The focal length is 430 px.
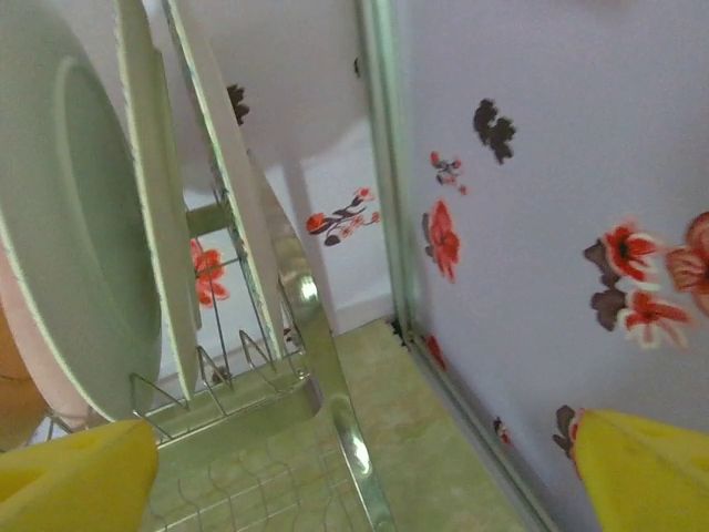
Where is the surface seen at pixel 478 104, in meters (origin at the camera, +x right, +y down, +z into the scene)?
(0.106, -0.142, 0.377)

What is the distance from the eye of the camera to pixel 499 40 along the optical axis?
0.326 meters

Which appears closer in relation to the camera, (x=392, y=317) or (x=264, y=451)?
(x=264, y=451)

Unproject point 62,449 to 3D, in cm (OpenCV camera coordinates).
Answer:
(-5.2, 3.2, 7.6)

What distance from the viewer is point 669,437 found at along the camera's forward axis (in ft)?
0.249

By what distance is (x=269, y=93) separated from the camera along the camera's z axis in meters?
0.476

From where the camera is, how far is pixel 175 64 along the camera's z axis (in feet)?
1.399

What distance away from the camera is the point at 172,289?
0.173 m

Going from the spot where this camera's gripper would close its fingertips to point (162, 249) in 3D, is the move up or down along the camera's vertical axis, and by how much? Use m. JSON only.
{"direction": "up", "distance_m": 0.043}

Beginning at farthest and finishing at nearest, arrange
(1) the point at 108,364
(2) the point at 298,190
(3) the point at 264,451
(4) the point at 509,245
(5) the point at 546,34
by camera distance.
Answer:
(3) the point at 264,451
(2) the point at 298,190
(4) the point at 509,245
(5) the point at 546,34
(1) the point at 108,364

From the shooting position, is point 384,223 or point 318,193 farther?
point 384,223

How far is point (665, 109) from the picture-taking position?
23.2 cm

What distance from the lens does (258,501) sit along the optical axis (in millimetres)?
543

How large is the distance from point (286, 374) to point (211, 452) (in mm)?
57

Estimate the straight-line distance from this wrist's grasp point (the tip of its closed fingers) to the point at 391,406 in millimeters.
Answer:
551

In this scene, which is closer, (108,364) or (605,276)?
(108,364)

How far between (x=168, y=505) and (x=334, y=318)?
1.120 ft

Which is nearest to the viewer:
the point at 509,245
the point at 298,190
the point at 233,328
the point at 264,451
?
the point at 509,245

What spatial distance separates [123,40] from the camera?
0.152m

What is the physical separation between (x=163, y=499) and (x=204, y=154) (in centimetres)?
44.6

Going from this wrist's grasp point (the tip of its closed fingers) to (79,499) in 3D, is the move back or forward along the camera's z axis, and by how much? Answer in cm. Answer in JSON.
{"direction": "back", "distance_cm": 2.3}

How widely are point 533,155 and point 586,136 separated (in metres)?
0.055

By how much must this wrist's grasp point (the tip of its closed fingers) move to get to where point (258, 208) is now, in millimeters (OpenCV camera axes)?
(-44, -61, 92)

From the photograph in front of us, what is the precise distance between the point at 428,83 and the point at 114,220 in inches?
12.90

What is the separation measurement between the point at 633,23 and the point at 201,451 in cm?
32.7

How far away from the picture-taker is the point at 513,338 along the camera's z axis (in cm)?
46.8

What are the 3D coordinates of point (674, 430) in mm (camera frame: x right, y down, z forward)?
(58, 30, 79)
